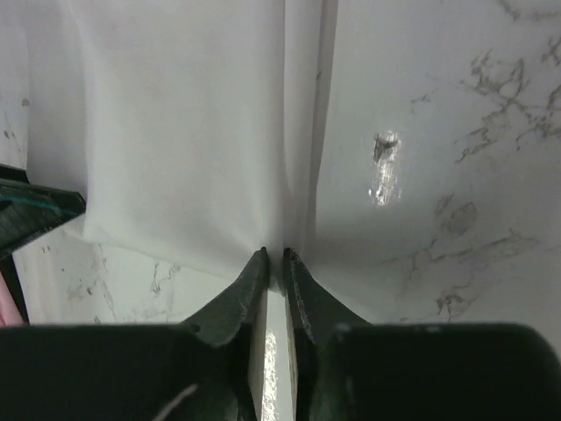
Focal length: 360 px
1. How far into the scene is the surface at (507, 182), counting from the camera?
Approximately 10.2 cm.
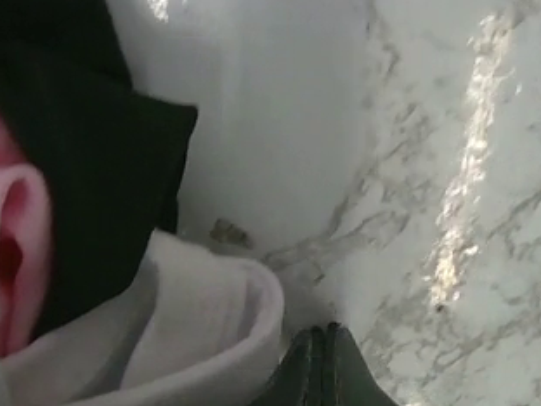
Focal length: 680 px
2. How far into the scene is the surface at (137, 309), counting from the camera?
Approximately 11.4 cm.
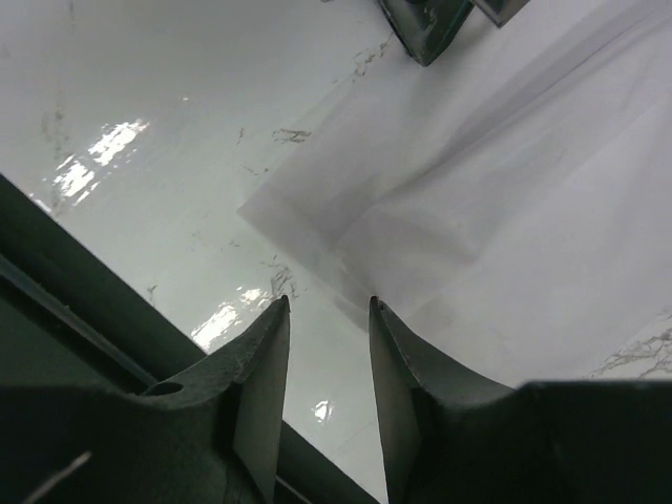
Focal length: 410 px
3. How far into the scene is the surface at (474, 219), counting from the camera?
Approximately 18.8 cm.
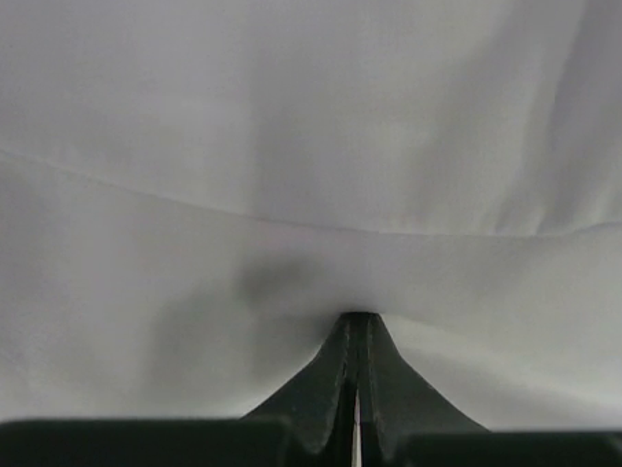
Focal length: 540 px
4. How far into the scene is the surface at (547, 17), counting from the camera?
Approximately 12.5 cm.
